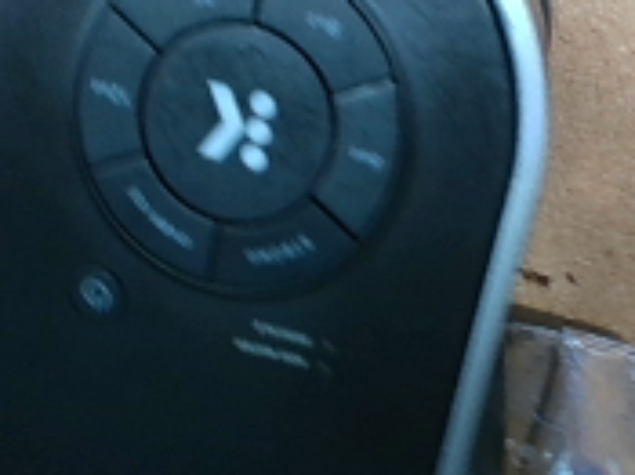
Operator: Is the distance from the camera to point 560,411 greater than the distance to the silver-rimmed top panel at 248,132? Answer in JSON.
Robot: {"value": true}
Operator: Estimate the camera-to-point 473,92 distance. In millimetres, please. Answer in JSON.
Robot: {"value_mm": 209}
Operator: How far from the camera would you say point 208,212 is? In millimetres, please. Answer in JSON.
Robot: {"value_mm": 225}
